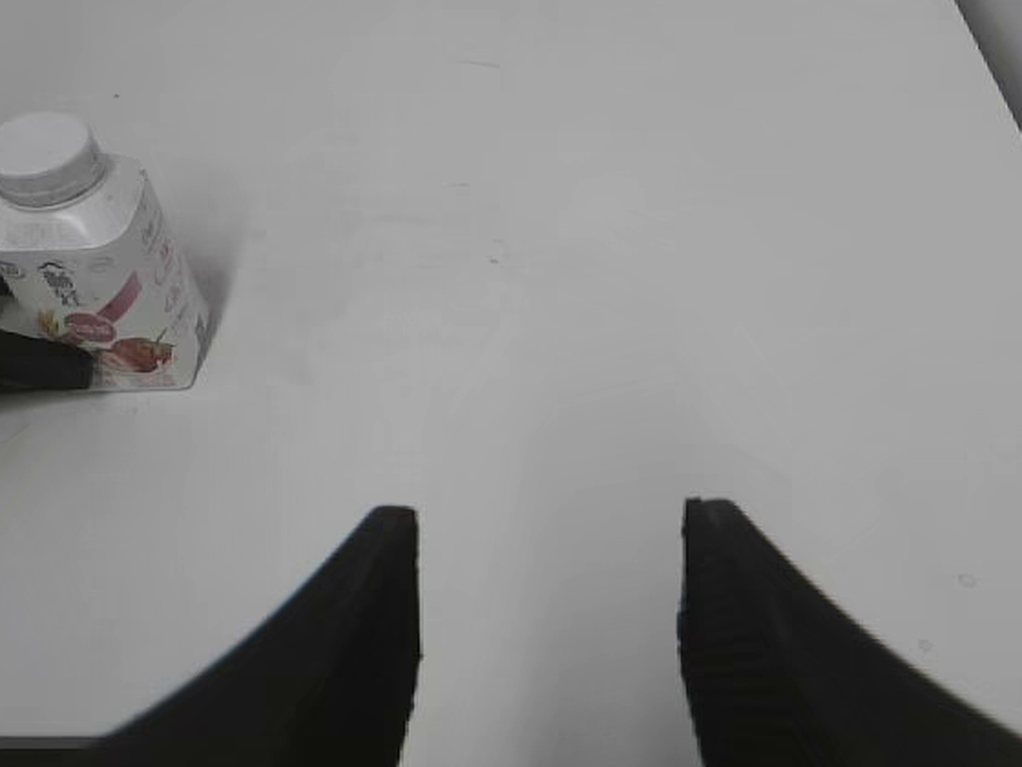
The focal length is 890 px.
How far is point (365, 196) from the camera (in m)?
0.504
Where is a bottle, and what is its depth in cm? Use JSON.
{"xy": [88, 269], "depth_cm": 35.2}
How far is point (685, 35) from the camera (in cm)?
59.8
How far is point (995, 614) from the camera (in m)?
0.361
